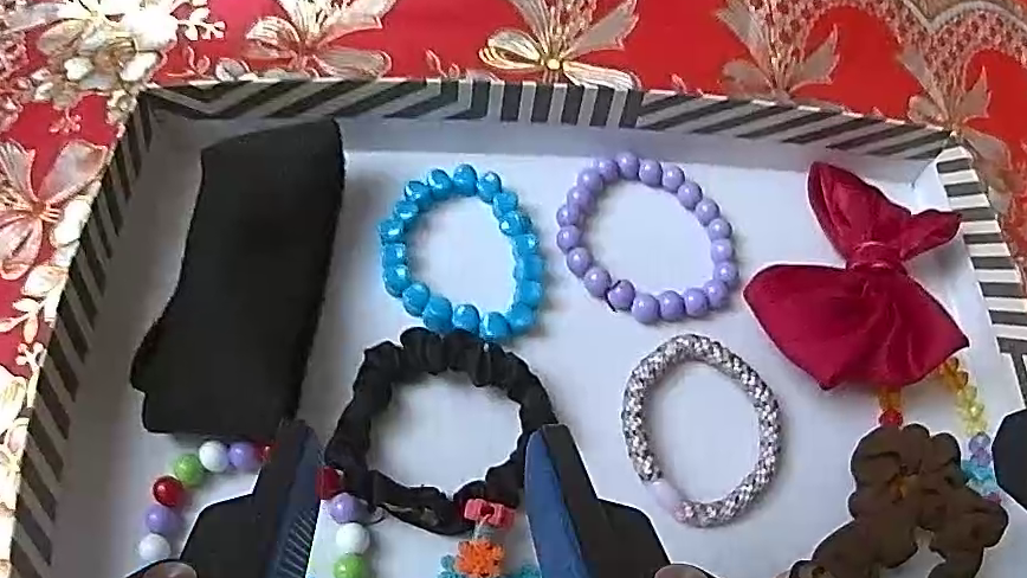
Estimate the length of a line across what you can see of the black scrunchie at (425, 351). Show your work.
True span ≈ 5.8 cm
Edge pixels: (404, 520), (480, 339)
Apparent span = √((480 - 404)² + (520 - 339)²) = 196 px
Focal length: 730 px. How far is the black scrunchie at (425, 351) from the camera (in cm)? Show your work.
Depth = focal length · true span / apparent span = 730 · 5.8 / 196 = 21.6 cm
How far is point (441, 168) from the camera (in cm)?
26.4
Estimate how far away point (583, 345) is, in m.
0.23
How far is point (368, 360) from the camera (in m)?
0.22
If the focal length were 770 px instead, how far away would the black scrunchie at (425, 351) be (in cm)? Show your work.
Depth = focal length · true span / apparent span = 770 · 5.8 / 196 = 22.8 cm
